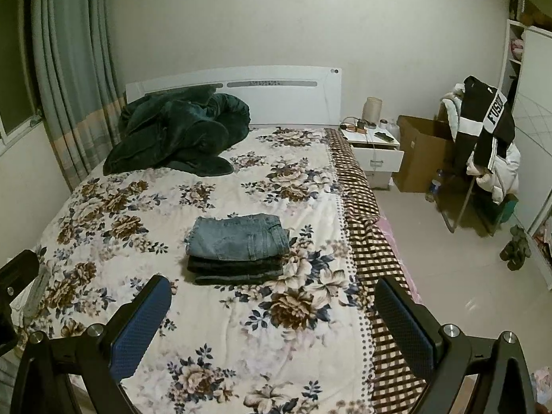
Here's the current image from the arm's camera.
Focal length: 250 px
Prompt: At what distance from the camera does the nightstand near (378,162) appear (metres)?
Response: 1.779

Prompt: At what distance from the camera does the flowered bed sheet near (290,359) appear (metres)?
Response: 0.580

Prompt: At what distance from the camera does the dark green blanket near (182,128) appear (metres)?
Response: 1.346

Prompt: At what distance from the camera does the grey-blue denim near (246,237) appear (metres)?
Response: 0.870

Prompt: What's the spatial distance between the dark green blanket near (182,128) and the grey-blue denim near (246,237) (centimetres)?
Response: 86.1

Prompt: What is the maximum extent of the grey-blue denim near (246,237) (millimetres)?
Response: 362

